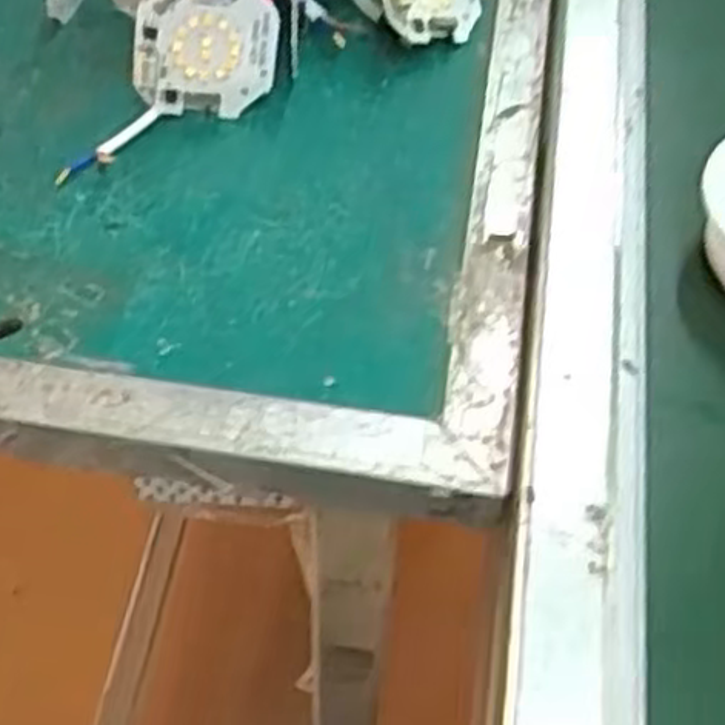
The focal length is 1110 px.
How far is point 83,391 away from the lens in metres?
0.318

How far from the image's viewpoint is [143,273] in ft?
1.147

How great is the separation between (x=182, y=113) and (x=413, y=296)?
115mm

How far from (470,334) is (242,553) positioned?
30.96 inches

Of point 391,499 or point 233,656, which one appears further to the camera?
point 233,656

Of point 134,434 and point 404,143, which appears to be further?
point 404,143

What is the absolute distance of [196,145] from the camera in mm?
389

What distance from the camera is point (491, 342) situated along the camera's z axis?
33.5 centimetres

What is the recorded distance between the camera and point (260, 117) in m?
0.399

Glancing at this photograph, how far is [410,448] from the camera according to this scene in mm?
310

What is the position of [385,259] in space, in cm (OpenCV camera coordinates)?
(0.7, -3.3, 35.3)

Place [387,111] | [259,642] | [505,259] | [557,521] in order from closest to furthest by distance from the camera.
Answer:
[557,521] → [505,259] → [387,111] → [259,642]

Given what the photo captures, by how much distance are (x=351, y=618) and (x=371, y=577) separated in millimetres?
36

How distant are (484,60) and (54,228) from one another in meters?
0.176

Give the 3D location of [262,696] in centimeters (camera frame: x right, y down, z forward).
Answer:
(-9.7, 32.2, 107.5)

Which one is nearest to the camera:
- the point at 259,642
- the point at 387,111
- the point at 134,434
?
the point at 134,434

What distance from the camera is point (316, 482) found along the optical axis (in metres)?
0.311

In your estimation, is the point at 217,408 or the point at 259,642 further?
the point at 259,642

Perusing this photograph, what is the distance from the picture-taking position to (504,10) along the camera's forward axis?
43.8 centimetres

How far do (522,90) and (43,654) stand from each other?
88.0cm

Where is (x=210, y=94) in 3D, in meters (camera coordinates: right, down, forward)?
(-0.054, -0.095, 0.390)

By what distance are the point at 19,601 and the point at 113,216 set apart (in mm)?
830

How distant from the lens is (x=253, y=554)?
1082 millimetres
